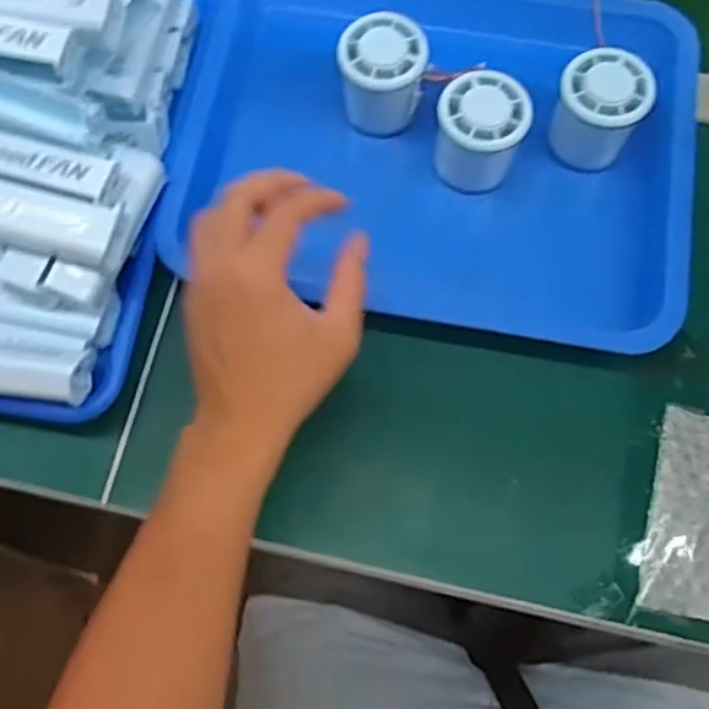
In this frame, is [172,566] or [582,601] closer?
[172,566]

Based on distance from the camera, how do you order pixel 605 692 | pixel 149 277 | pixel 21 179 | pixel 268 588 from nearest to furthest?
1. pixel 21 179
2. pixel 149 277
3. pixel 605 692
4. pixel 268 588

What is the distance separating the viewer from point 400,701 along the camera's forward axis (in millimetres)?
542

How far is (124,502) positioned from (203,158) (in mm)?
227

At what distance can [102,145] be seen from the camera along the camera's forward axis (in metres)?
0.467

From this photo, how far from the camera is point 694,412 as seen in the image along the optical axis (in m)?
0.468

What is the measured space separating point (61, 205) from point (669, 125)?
0.386 m

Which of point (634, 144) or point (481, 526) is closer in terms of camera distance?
point (481, 526)

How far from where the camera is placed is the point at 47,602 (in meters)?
0.562

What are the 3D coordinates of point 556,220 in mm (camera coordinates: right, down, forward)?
(144, -96, 538)

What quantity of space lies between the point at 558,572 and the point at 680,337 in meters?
0.171

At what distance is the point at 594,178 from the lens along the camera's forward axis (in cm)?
52.8

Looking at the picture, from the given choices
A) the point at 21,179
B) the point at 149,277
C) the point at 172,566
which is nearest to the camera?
the point at 172,566

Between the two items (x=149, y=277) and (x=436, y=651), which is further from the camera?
(x=436, y=651)

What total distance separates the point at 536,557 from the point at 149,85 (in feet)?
1.303

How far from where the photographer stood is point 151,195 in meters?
0.474

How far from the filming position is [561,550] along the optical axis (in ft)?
1.456

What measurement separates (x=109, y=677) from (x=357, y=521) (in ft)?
0.570

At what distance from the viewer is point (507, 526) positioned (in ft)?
1.493

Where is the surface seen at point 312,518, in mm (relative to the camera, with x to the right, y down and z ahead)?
(-27, 103, 477)

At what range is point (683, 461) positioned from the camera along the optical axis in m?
0.458

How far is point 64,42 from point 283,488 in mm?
298

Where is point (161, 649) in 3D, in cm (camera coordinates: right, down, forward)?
(-9.3, 14.2, 36.4)
